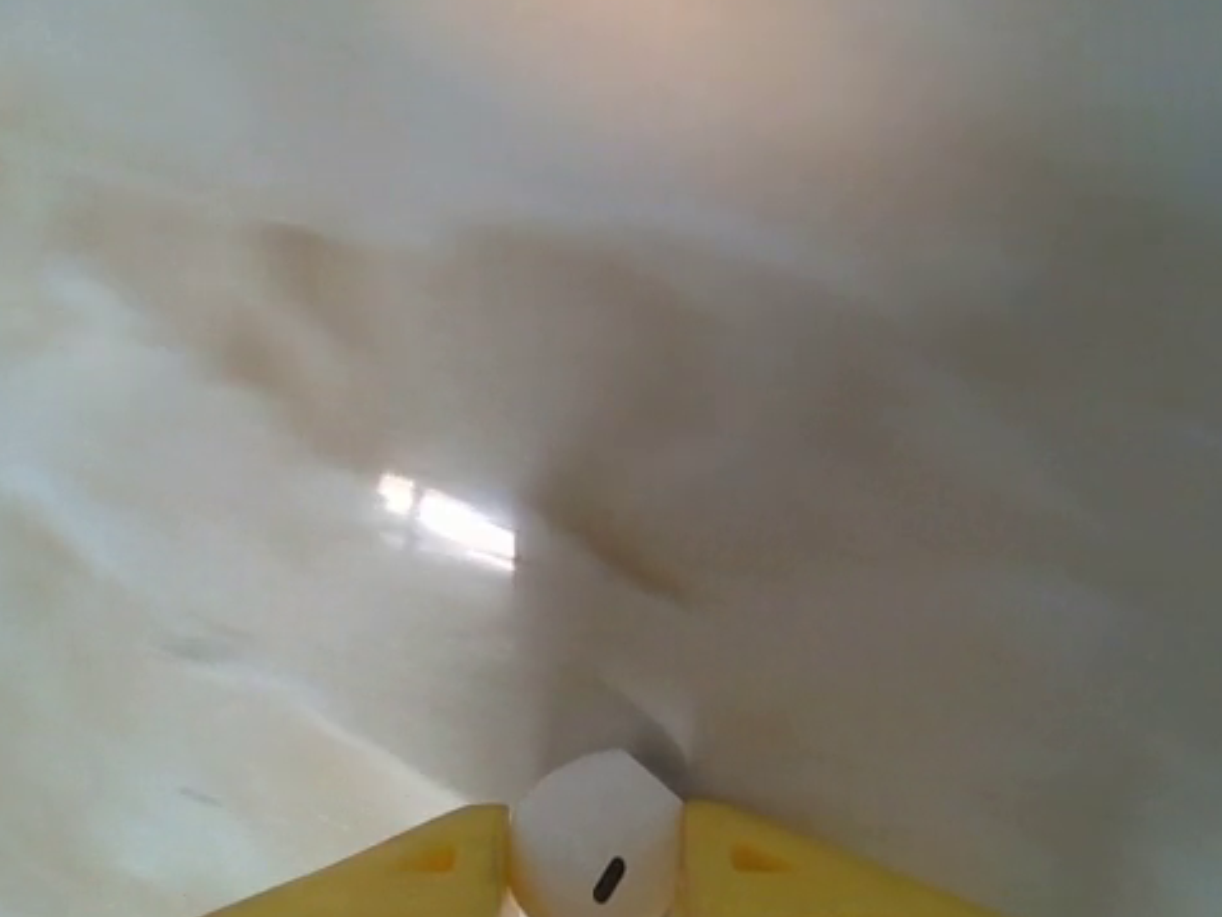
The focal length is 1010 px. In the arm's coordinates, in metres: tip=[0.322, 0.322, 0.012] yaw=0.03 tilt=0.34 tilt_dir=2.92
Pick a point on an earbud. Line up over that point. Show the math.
Earbud: at (596, 826)
Spot straight below the gripper: (600, 858)
Error right in the picture ≈ 0.002 m
Error up in the picture ≈ 0.009 m
Picture right, in the arm's axes = (cos(yaw), sin(yaw)) = (cos(0.03), sin(0.03)) = (1.000, 0.030)
Picture up, in the arm's axes = (-sin(yaw), cos(yaw)) = (-0.030, 1.000)
Move = error right × picture right + error up × picture up = 0.002 × (1.000, 0.030) + 0.009 × (-0.030, 1.000) = (0.002, 0.009) m
New position = tip + move = (0.322, 0.322) + (0.002, 0.009) = (0.324, 0.331) m
Length of the move = √(0.002² + 0.009²) = 0.009 m
Lined up before moving (within 0.02 m)? 0.009 < 0.02, so yes
